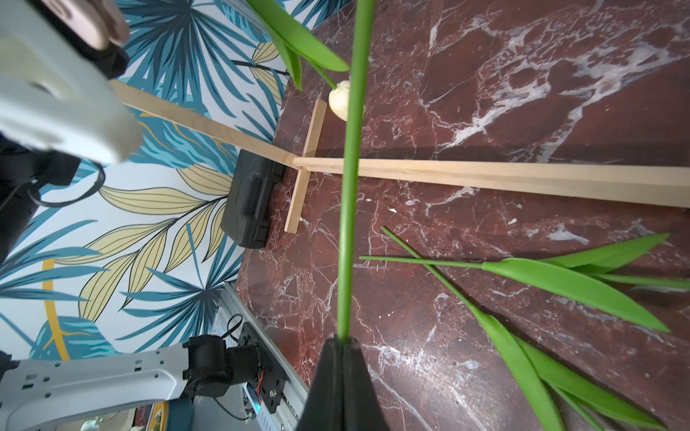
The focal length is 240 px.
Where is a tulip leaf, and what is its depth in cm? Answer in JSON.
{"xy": [554, 279], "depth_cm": 19.8}
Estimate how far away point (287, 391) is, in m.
0.437
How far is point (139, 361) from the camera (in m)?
0.364
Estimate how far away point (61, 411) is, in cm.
30.0
